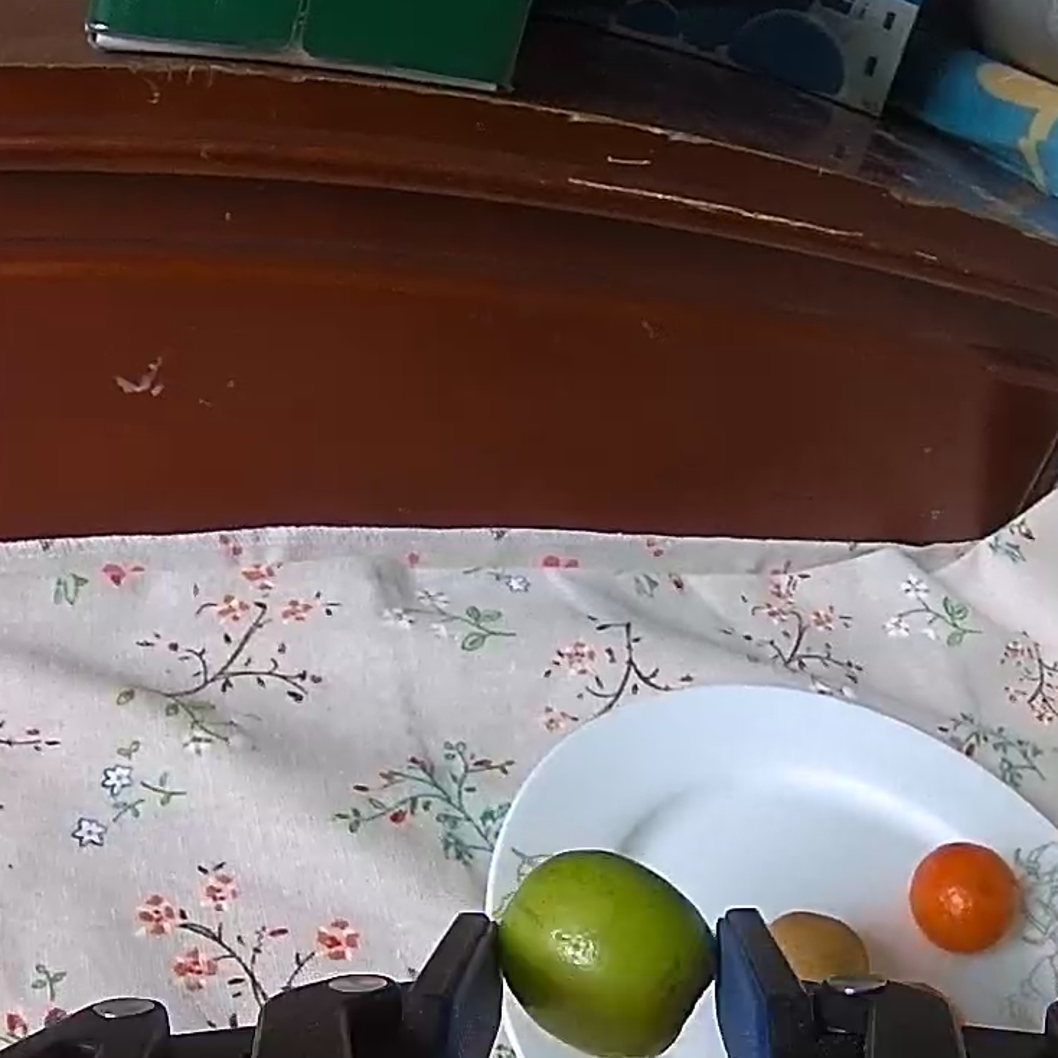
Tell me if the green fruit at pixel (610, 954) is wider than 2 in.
No.
